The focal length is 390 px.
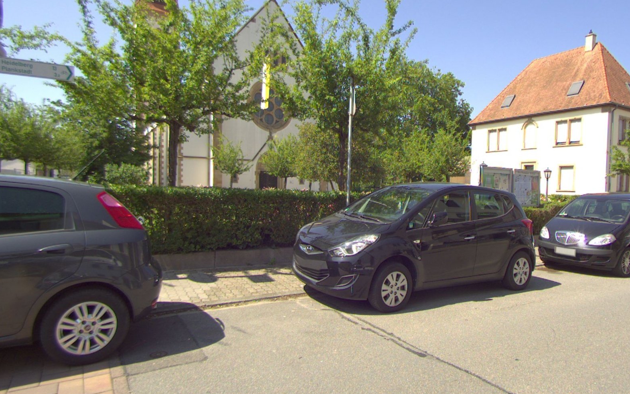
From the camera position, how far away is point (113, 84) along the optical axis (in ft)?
23.9

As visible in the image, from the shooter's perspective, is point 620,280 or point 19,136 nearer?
point 620,280

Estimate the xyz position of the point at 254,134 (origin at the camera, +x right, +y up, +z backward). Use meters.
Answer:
(-5.85, 5.85, -38.93)

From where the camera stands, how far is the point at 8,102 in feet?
60.3

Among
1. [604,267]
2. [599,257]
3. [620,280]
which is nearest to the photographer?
[620,280]

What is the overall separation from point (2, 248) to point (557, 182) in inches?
1368

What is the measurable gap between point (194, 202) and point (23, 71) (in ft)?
8.93

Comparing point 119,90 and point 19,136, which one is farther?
point 19,136

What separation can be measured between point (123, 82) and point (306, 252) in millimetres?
4372

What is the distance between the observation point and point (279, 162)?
30658 mm

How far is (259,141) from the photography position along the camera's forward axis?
128ft

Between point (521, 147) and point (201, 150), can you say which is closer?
point (521, 147)

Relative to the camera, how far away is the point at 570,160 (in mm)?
29284

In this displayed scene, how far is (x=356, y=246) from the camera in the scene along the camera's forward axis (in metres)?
4.66

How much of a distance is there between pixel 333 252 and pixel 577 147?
31365mm

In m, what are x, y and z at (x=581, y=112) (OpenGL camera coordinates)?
(20.07, 6.10, -28.56)

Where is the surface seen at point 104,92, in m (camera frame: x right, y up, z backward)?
(-3.34, 1.60, -6.50)

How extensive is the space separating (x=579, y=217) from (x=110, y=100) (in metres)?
9.18

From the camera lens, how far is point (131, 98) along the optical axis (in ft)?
25.0

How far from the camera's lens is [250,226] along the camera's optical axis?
7.00 meters

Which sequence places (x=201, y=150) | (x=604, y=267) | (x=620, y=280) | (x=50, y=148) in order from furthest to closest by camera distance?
(x=201, y=150), (x=50, y=148), (x=604, y=267), (x=620, y=280)

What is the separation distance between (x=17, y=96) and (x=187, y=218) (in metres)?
20.3

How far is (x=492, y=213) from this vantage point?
19.1ft
